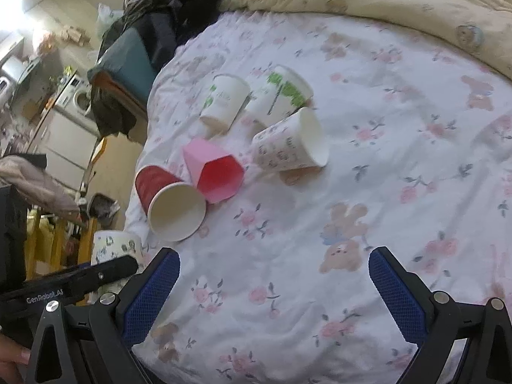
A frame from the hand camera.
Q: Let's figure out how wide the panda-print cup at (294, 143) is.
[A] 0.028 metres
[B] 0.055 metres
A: [B] 0.055 metres
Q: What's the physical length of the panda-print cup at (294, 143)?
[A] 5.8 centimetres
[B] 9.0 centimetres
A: [B] 9.0 centimetres
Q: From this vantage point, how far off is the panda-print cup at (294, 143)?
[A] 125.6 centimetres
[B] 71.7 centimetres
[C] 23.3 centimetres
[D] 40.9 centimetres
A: [C] 23.3 centimetres
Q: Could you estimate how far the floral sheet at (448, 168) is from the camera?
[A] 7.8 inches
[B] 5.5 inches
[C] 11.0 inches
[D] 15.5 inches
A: [A] 7.8 inches
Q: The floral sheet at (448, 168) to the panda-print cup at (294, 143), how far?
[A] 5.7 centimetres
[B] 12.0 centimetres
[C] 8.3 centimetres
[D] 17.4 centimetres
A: [D] 17.4 centimetres
